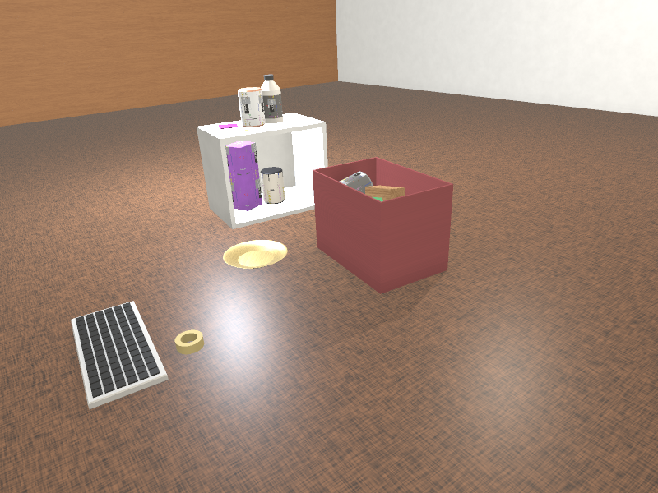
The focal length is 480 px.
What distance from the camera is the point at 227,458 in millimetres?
695

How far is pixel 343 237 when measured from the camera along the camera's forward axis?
117.3 cm

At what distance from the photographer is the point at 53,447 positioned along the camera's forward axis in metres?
0.73

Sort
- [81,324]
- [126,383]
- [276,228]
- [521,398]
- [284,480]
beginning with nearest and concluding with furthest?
[284,480]
[521,398]
[126,383]
[81,324]
[276,228]

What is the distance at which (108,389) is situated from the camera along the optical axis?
0.81 m

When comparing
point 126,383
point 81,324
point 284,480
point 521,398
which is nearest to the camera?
point 284,480

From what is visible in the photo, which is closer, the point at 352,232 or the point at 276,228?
the point at 352,232

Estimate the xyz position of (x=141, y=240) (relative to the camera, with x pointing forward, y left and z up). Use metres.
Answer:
(1.422, 0.557, 0.018)

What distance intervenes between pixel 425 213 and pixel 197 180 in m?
1.17

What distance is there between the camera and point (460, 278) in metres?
1.14

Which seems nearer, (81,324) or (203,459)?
(203,459)

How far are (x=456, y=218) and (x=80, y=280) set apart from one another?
1063 mm

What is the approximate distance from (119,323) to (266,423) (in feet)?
1.42

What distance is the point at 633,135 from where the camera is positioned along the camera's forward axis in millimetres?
2282

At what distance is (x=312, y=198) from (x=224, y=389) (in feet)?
3.04

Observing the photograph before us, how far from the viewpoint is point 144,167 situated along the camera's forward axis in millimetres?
2168

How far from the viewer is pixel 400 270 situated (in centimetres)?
109.1

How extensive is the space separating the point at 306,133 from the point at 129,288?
0.77 meters

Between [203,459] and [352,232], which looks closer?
[203,459]

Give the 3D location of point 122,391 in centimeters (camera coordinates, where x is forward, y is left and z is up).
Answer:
(81.4, 35.0, -24.7)

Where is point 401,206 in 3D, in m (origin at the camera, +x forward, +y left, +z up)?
(1.025, -0.156, 0.085)

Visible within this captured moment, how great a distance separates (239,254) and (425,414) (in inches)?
27.91

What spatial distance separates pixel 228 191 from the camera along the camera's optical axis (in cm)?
141.4
